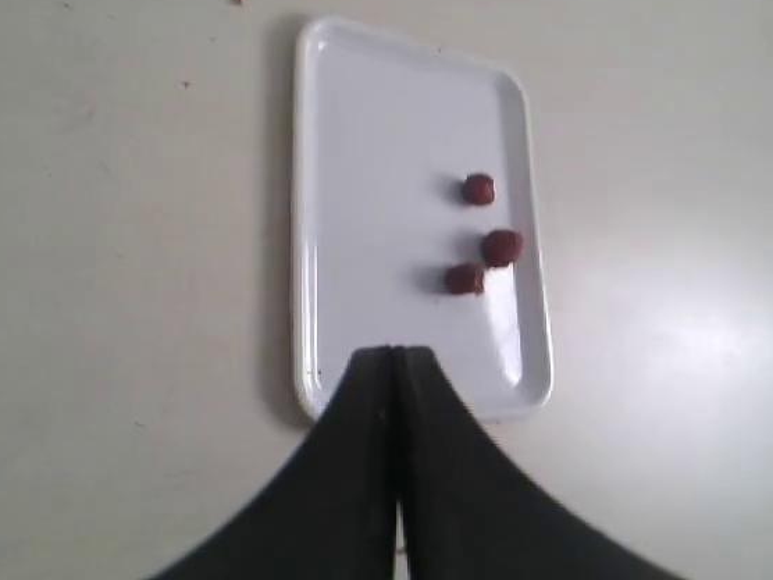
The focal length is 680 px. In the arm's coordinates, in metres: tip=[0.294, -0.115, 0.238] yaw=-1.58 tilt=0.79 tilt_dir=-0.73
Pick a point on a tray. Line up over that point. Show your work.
Tray: pixel (399, 117)
Spot straight below the gripper: (88, 370)
Offset right in the picture ≈ 0.184 m
Offset up in the picture ≈ 0.166 m
Picture right, in the arm's axes = (cos(yaw), sin(yaw)) = (cos(-1.58), sin(-1.58)) = (-0.009, -1.000)
Picture up, in the arm's axes = (-sin(yaw), cos(yaw)) = (1.000, -0.009)
Move = offset right × picture right + offset up × picture up = 0.184 × (-0.009, -1.000) + 0.166 × (1.000, -0.009) = (0.164, -0.185) m
Target = tip + move = (0.294, -0.115) + (0.164, -0.185) = (0.458, -0.300) m
Length of the move = √(0.164² + (-0.185)²) = 0.247 m
Already lined up (within 0.02 m)? 0.247 ≥ 0.02, so no
